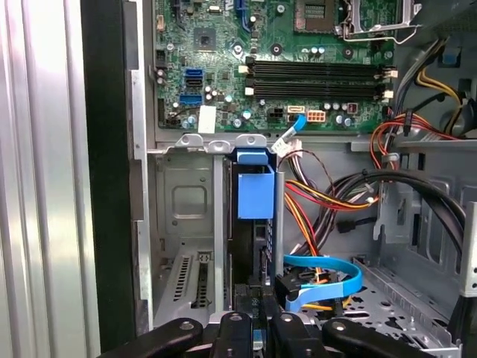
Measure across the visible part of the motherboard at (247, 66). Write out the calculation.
Physical span ≈ 23.6 cm
Endpoints: (155, 66), (391, 66)
Apparent span = 391 − 155 = 236 px
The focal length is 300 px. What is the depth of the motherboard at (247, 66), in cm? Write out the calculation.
Depth = focal length × physical span / apparent span = 300 × 23.6 / 236 = 30.0 cm
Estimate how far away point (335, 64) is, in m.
0.295
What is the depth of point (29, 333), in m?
0.329
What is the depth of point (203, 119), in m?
0.241
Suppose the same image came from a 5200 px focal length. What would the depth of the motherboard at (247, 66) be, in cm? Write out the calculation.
Depth = focal length × physical span / apparent span = 5200 × 23.6 / 236 = 520.0 cm
